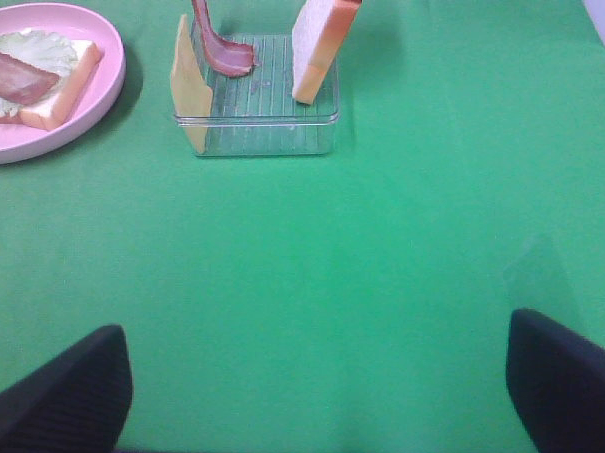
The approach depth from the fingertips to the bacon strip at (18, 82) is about 0.367m.
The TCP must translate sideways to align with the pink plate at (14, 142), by 0.251m to the left.
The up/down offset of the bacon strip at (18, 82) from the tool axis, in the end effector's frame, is 0.028m up.
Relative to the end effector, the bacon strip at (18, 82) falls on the left.
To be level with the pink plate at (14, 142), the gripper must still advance 0.339m.
